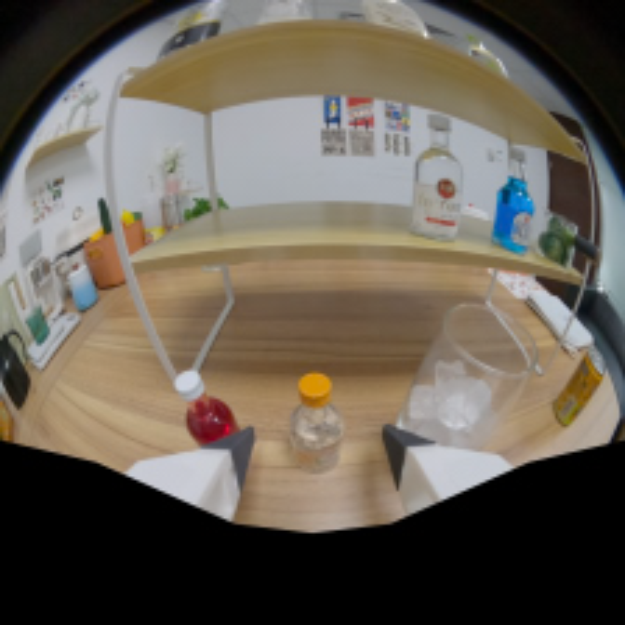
Is the wooden shelf at pixel x=280, y=238 nearer the camera than the orange cap at pixel x=313, y=389 is? Write 1 for yes and 0 for no. 0
Is pixel x=138, y=213 nearer the camera than the white cap at pixel x=191, y=383 is? Write 1 for yes and 0 for no. 0
Is pixel x=135, y=422 nearer the camera than the red label at pixel x=439, y=219 is? Write 1 for yes and 0 for no. 0
Is pixel x=470, y=249 nearer the camera than pixel x=255, y=405 is? Write 1 for yes and 0 for no. 1
Is pixel x=425, y=202 nearer the camera than pixel x=478, y=221 is? Write 1 for yes and 0 for no. 1
How far from the camera would you say pixel x=408, y=255 is? 144 mm.
The wooden shelf at pixel x=280, y=238 and the orange cap at pixel x=313, y=389: distance? 97 mm.
